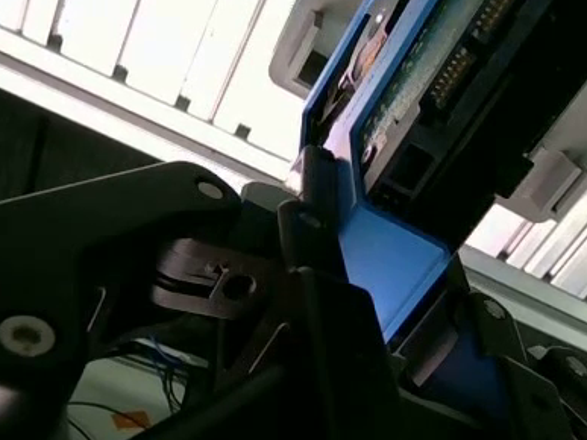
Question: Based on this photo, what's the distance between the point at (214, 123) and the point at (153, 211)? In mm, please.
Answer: The distance is about 287 mm.

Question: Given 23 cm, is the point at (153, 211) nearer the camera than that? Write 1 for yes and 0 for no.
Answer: 1

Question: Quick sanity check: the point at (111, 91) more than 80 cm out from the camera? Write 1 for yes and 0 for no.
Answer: 0

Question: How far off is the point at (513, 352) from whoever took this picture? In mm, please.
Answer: 108 mm from the camera.

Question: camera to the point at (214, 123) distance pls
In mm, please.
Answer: I'd estimate 383 mm.

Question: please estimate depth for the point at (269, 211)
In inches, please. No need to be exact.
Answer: Around 5 in.

